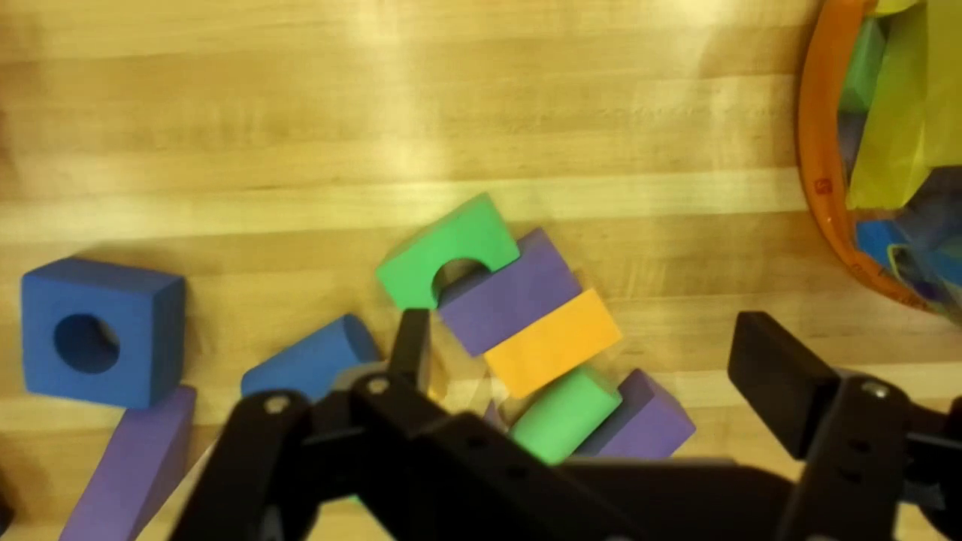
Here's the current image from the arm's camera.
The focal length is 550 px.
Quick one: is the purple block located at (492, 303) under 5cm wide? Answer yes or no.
Yes
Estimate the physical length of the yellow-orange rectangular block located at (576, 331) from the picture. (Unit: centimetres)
close to 7.3cm
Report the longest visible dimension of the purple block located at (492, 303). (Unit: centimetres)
That's around 7.5cm.
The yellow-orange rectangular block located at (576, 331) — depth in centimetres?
31.6cm or so.
